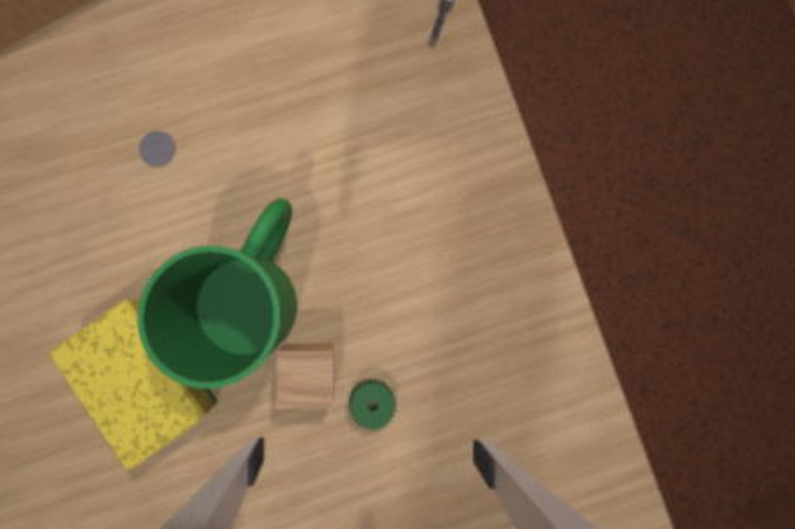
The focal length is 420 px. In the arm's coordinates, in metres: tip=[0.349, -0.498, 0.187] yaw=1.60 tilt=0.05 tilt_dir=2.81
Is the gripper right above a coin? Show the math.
Coin: pixel (156, 149)
Spot straight below the gripper: (355, 364)
Offset right in the image ≈ -0.136 m
Offset up in the image ≈ 0.143 m
Image right, in the arm's axes = (cos(yaw), sin(yaw)) = (cos(1.60), sin(1.60)) = (-0.029, 1.000)
Image up, in the arm's axes = (-sin(yaw), cos(yaw)) = (-1.000, -0.029)
Move = offset right * image right + offset up * image up = -0.136 * (-0.029, 1.000) + 0.143 * (-1.000, -0.029) = (-0.139, -0.140) m
Goal = tip + move = (0.349, -0.498) + (-0.139, -0.140) = (0.210, -0.638) m
Length of the move = sqrt((-0.139)^2 + (-0.140)^2) = 0.197 m
Lined up (within 0.02 m)? 0.197 >= 0.02, so no
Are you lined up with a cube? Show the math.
Cube: pixel (305, 375)
Spot straight below the gripper: (355, 364)
Offset right in the image ≈ -0.030 m
Offset up in the image ≈ 0.000 m
Image right, in the arm's axes = (cos(yaw), sin(yaw)) = (cos(1.60), sin(1.60)) = (-0.029, 1.000)
Image up, in the arm's axes = (-sin(yaw), cos(yaw)) = (-1.000, -0.029)
Move = offset right * image right + offset up * image up = -0.030 * (-0.029, 1.000) + 0.000 * (-1.000, -0.029) = (0.001, -0.030) m
Goal = tip + move = (0.349, -0.498) + (0.001, -0.030) = (0.350, -0.528) m
Length of the move = sqrt(0.001^2 + (-0.030)^2) = 0.030 m
Lined up (within 0.02 m)? 0.030 >= 0.02, so no
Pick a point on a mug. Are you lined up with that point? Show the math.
Mug: pixel (220, 306)
Spot straight below the gripper: (355, 364)
Offset right in the image ≈ -0.089 m
Offset up in the image ≈ 0.038 m
Image right, in the arm's axes = (cos(yaw), sin(yaw)) = (cos(1.60), sin(1.60)) = (-0.029, 1.000)
Image up, in the arm's axes = (-sin(yaw), cos(yaw)) = (-1.000, -0.029)
Move = offset right * image right + offset up * image up = -0.089 * (-0.029, 1.000) + 0.038 * (-1.000, -0.029) = (-0.035, -0.090) m
Goal = tip + move = (0.349, -0.498) + (-0.035, -0.090) = (0.314, -0.588) m
Length of the move = sqrt((-0.035)^2 + (-0.090)^2) = 0.097 m
Lined up (within 0.02 m)? 0.097 >= 0.02, so no
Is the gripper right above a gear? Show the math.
Gear: pixel (374, 413)
Spot straight below the gripper: (355, 364)
Offset right in the image ≈ 0.012 m
Offset up in the image ≈ -0.027 m
Image right, in the arm's axes = (cos(yaw), sin(yaw)) = (cos(1.60), sin(1.60)) = (-0.029, 1.000)
Image up, in the arm's axes = (-sin(yaw), cos(yaw)) = (-1.000, -0.029)
Move = offset right * image right + offset up * image up = 0.012 * (-0.029, 1.000) + (-0.027) * (-1.000, -0.029) = (0.027, 0.013) m
Goal = tip + move = (0.349, -0.498) + (0.027, 0.013) = (0.376, -0.485) m
Length of the move = sqrt(0.027^2 + 0.013^2) = 0.030 m
Lined up (within 0.02 m)? 0.030 >= 0.02, so no
